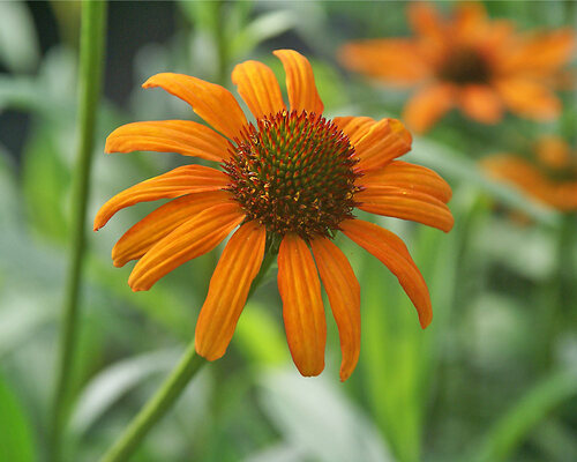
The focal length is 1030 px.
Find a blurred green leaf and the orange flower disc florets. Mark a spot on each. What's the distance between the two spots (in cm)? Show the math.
Blurred green leaf: at (117, 386), depth: about 30.0 cm
Orange flower disc florets: at (294, 173), depth: about 23.2 cm
Difference in the image plane: about 7.8 cm
Depth difference = 30.0 - 23.2 = 6.8 cm
Straight-line distance = sqrt(difference in the image plane^2 + depth difference^2) = sqrt(7.8^2 + 6.8^2) = 10.3 cm
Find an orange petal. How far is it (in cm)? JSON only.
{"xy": [341, 299], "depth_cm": 20.4}
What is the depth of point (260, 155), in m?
0.233
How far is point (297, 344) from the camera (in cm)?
19.5
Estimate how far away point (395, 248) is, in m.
0.213
